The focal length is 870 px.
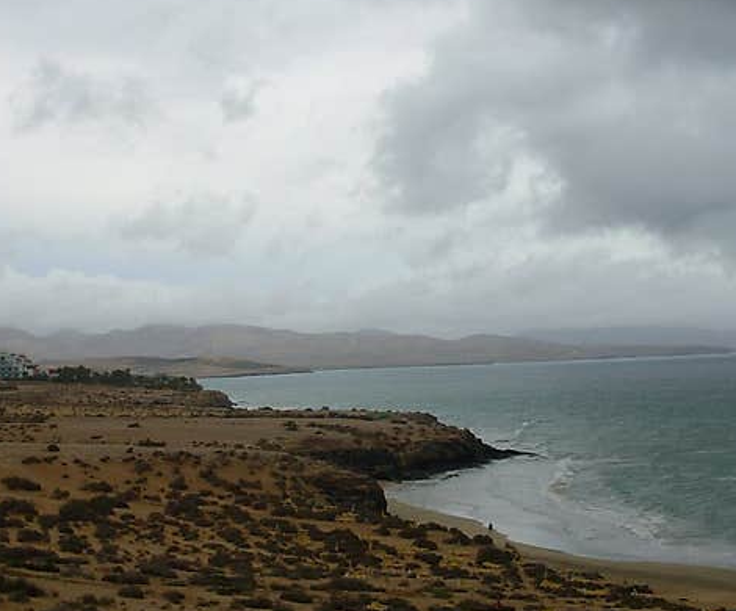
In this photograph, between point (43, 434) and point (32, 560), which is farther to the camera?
point (43, 434)

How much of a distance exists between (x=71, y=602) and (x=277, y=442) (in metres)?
36.1

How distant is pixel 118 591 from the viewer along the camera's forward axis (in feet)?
57.4

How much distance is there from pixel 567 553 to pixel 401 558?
30.8 ft

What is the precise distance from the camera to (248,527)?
27108 mm

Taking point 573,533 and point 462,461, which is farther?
point 462,461

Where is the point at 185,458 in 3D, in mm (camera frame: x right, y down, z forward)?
(-7832, 6653, 37760)

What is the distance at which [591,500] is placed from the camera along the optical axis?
148 feet

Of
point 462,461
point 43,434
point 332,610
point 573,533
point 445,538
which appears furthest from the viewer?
point 462,461

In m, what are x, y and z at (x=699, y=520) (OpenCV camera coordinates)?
(15.03, 9.79, 38.10)

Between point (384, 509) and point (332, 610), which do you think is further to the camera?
point (384, 509)

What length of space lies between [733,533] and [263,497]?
19623mm

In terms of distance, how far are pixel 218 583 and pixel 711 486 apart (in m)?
35.9

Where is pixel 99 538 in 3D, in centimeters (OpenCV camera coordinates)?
(-703, 614, 2295)

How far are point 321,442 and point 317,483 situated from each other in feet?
54.7

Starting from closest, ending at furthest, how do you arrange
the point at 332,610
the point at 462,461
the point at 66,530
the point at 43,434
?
the point at 332,610, the point at 66,530, the point at 43,434, the point at 462,461

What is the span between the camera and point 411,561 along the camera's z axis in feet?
80.8

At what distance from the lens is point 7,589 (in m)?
16.4

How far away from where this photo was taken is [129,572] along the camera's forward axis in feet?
63.4

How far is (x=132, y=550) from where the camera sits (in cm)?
2197

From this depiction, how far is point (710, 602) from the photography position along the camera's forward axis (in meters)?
22.9

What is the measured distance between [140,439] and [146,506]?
18807 millimetres

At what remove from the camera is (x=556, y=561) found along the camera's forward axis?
94.6 feet
